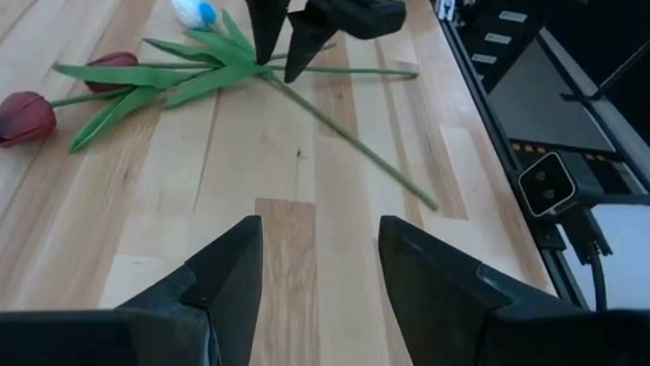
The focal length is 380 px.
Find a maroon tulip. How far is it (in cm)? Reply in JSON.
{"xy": [20, 122], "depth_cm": 26.3}
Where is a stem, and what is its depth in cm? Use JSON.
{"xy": [273, 81], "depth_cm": 37.9}
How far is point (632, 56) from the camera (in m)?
1.984
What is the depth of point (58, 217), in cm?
25.1
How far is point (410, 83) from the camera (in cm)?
42.0
